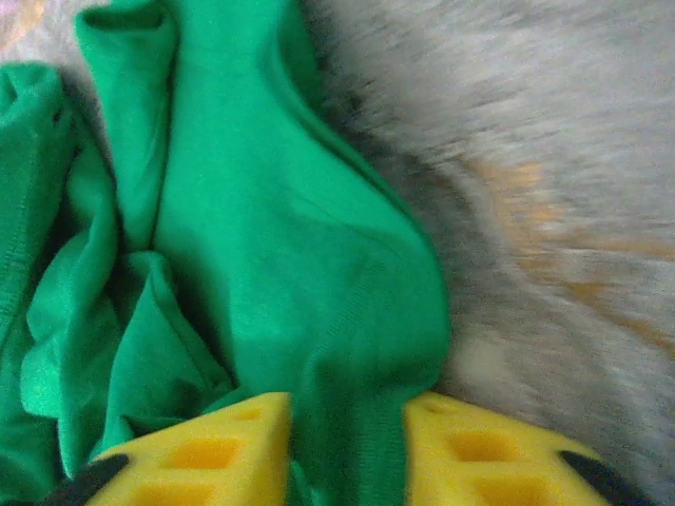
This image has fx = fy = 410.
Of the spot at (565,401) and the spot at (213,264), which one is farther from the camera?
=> The spot at (213,264)
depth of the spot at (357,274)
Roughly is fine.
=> Roughly 4 inches
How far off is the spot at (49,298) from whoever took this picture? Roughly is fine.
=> Roughly 6 inches
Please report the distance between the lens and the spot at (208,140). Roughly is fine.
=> Roughly 5 inches
